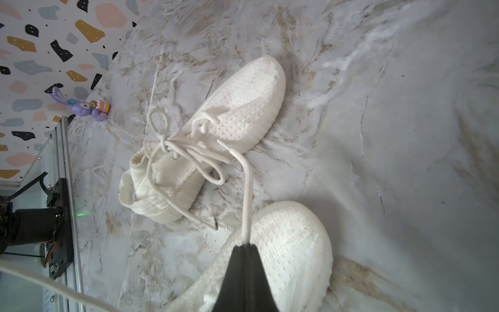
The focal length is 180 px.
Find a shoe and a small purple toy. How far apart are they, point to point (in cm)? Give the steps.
Shoe: pixel (172, 164), depth ≈ 18.4 cm
Small purple toy: pixel (94, 108), depth ≈ 38.1 cm
Gap in the image plane ≈ 27.4 cm
Depth gap = 38.1 - 18.4 = 19.7 cm
Straight-line distance = sqrt(gap in the image plane^2 + depth gap^2) = sqrt(27.4^2 + 19.7^2) = 33.7 cm
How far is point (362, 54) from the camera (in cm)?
17.8
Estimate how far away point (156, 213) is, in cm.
20.4
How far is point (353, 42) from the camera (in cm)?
18.5
